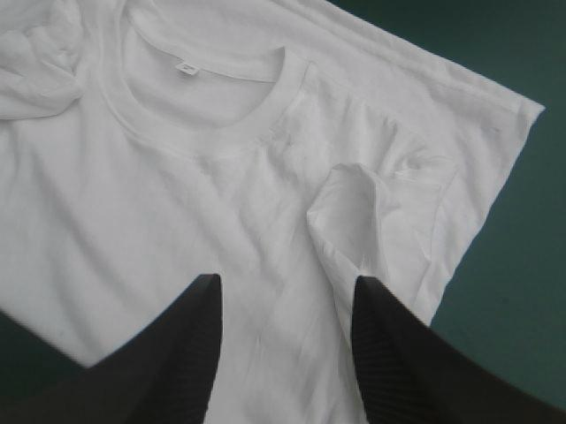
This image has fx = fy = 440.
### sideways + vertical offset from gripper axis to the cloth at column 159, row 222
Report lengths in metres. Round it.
Aligning the claw with the cloth at column 159, row 222 in the end effector's frame takes 0.09 metres to the left and 0.06 metres down.

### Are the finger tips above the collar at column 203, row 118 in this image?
No.

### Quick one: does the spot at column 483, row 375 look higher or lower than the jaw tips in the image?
In the image, the spot at column 483, row 375 appears lower than the jaw tips.

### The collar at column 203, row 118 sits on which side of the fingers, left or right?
For alignment with the collar at column 203, row 118, the direction of travel is left.

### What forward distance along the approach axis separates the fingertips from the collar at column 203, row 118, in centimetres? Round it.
In the gripper's forward direction, the gap from the tips to the collar at column 203, row 118 measures 24 centimetres.

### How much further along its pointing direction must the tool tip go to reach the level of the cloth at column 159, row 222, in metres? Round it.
Moving straight along its axis, the tool tip reaches the level of the cloth at column 159, row 222 after 0.19 metres.

